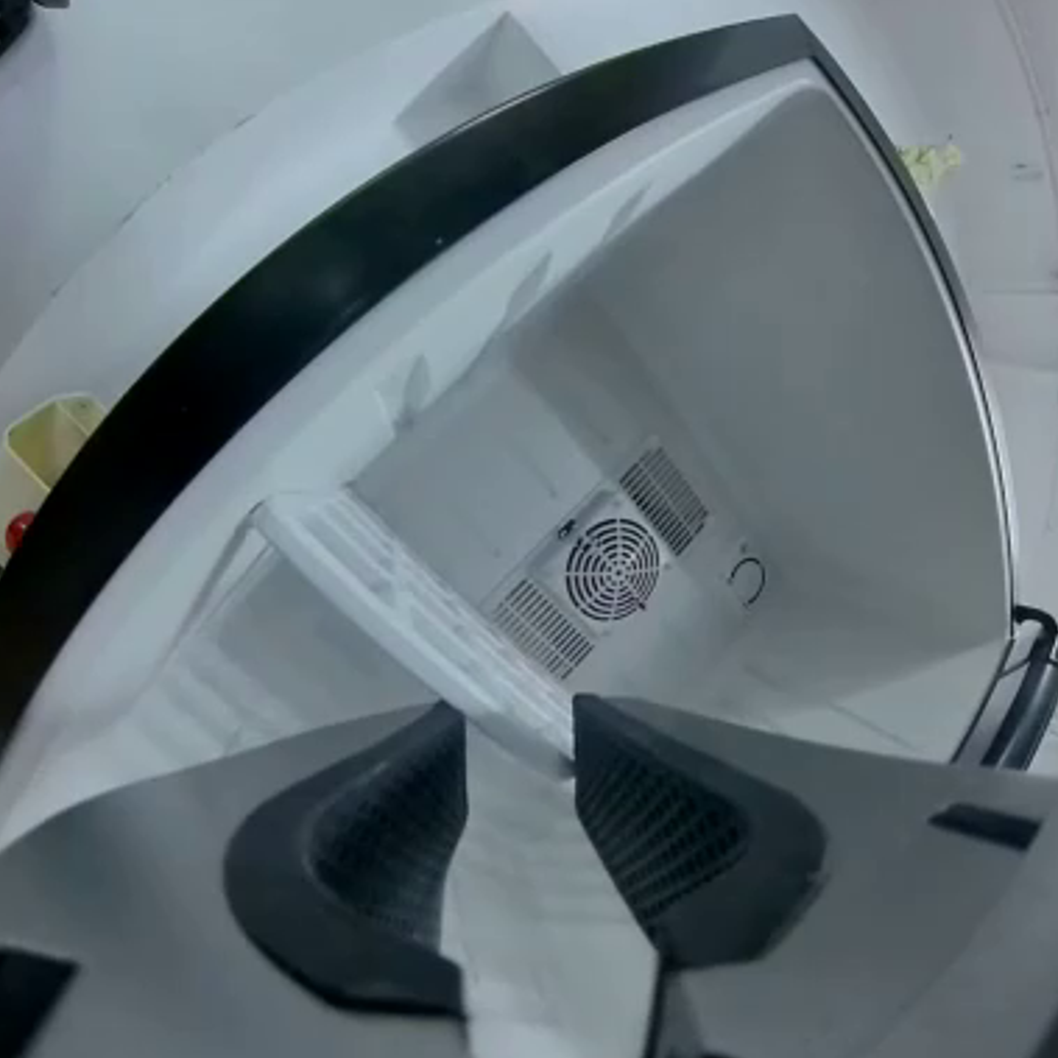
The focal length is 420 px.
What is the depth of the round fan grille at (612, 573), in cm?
32.7
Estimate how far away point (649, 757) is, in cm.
7.7
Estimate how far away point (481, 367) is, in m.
0.268
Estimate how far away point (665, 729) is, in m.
0.085
